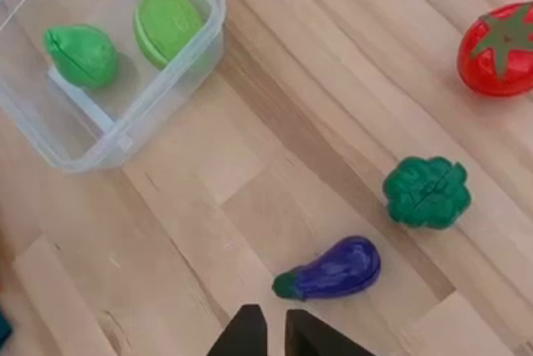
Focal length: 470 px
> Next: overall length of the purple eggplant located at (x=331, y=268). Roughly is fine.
6 centimetres.
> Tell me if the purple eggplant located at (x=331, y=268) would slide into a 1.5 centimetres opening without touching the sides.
No.
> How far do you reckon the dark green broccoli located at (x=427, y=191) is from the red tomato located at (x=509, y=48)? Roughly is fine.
10 centimetres.
